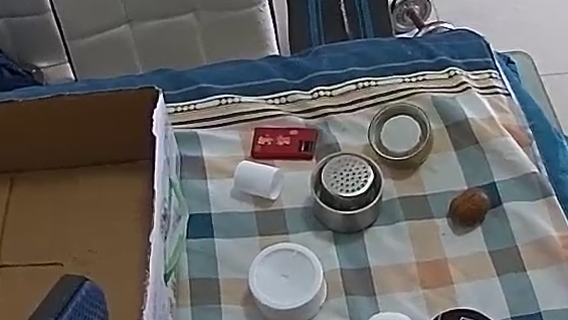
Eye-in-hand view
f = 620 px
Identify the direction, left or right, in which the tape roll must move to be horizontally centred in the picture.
left
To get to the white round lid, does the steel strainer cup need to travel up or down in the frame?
down
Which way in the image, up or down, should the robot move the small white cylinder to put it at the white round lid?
down
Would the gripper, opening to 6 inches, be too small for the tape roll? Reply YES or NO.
NO
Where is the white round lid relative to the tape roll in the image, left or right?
left
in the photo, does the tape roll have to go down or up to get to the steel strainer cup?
down
